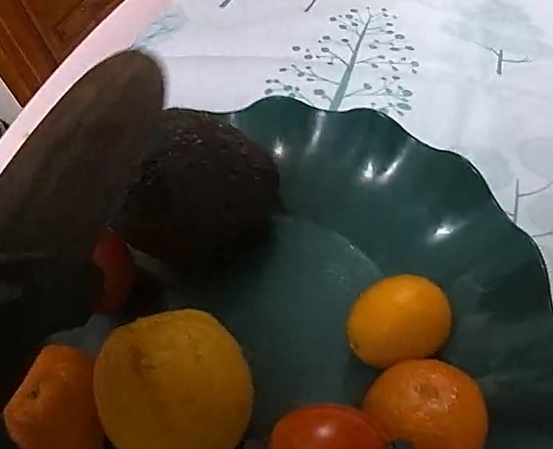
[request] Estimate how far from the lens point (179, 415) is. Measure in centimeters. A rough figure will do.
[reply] 12
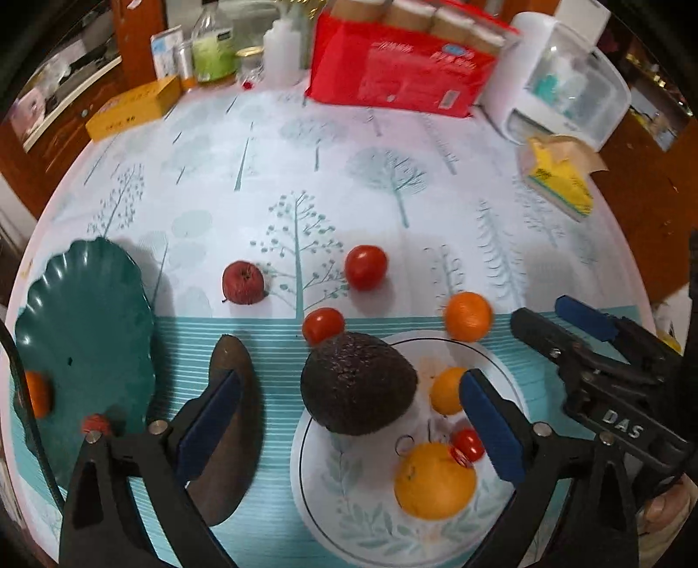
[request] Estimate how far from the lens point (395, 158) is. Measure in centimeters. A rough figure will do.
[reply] 28
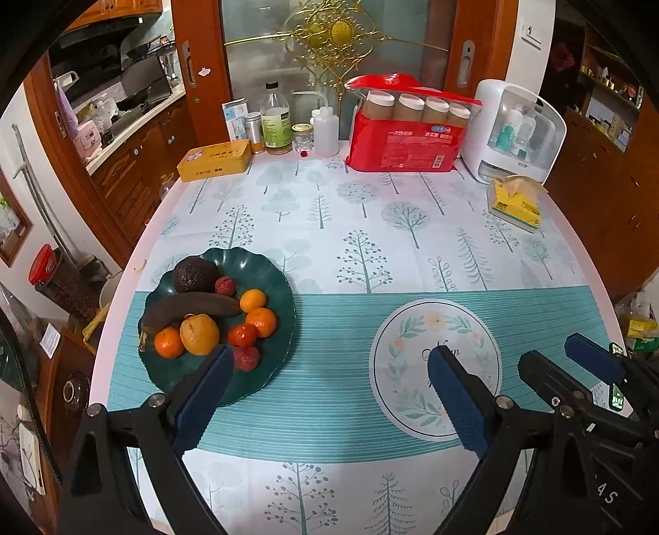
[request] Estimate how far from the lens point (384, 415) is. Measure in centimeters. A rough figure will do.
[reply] 26
